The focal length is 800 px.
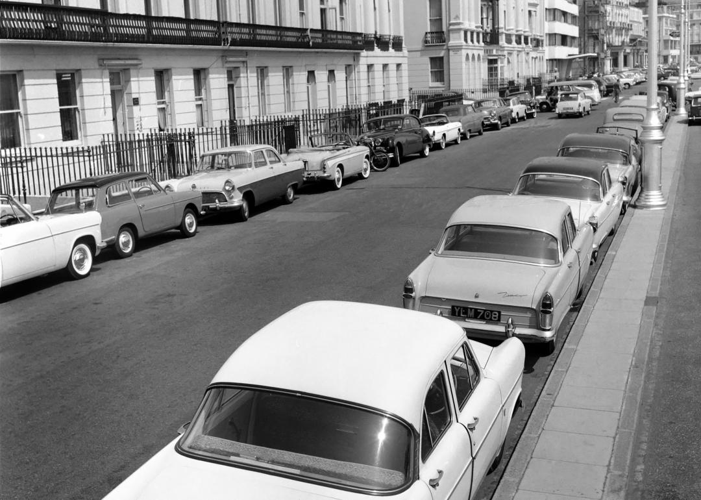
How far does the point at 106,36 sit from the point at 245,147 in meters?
8.96

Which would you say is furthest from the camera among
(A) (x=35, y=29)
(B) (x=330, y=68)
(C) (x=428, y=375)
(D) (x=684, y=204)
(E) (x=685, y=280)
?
(B) (x=330, y=68)

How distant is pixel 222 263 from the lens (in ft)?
45.1

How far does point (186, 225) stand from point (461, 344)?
460 inches

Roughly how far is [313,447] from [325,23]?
40316mm

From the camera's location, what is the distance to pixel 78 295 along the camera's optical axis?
39.6ft

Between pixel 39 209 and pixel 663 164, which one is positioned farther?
pixel 663 164

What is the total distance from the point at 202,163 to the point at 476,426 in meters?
14.7

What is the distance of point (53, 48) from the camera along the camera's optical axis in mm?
23312

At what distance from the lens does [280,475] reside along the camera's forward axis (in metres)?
4.25

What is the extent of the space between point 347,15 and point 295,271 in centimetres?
3448

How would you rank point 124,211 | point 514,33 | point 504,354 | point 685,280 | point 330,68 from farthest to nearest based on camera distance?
1. point 514,33
2. point 330,68
3. point 124,211
4. point 685,280
5. point 504,354

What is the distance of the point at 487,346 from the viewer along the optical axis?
22.0 ft

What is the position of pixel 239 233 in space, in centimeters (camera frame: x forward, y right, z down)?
(1664, -229, -34)

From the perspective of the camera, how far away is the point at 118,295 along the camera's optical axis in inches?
470

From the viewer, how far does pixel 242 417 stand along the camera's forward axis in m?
4.57

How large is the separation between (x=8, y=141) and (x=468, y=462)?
20503 mm

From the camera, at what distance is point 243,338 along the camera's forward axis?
9398 mm

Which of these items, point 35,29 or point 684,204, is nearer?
point 684,204

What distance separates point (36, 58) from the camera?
22797 mm

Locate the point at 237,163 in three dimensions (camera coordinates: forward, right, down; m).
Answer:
(18.69, -2.62, -2.00)

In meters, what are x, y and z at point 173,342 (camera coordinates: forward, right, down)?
(9.42, -2.07, 1.08)
